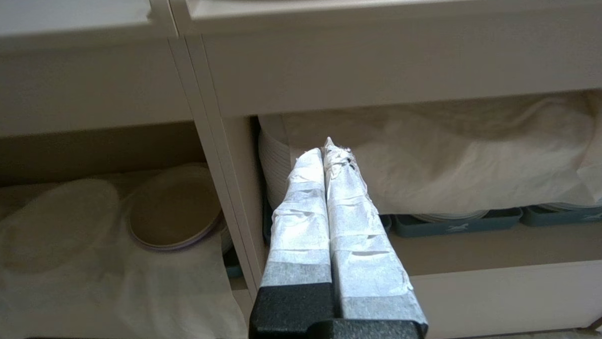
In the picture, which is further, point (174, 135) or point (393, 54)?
point (174, 135)

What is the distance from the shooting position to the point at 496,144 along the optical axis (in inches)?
20.05

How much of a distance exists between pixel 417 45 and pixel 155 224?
1.784 ft

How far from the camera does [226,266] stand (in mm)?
580

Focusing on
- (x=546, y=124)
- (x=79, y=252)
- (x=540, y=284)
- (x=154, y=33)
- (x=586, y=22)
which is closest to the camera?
(x=154, y=33)

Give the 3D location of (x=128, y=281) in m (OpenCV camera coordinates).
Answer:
(-0.313, 0.203, 0.575)

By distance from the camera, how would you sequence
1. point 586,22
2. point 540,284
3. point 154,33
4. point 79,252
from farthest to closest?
point 540,284 → point 79,252 → point 586,22 → point 154,33

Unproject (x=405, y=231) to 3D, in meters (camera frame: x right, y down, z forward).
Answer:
(0.206, 0.120, 0.631)

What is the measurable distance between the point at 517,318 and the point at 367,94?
77.3 cm

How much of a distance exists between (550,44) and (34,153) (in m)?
0.98

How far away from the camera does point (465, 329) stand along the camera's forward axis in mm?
792

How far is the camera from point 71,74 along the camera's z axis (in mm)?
280

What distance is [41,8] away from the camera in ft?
0.96

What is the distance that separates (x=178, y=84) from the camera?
0.30 meters

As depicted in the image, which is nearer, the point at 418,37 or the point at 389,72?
the point at 418,37

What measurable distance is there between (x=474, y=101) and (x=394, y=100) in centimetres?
34.0

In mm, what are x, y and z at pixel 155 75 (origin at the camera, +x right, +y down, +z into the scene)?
(-130, -84, 288)

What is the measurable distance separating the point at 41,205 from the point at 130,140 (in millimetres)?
226

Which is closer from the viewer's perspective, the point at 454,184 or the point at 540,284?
the point at 454,184

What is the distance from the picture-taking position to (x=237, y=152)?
16.27 inches

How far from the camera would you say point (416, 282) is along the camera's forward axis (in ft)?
1.98

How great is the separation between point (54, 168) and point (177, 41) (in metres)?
0.75

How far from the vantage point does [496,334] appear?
834 mm
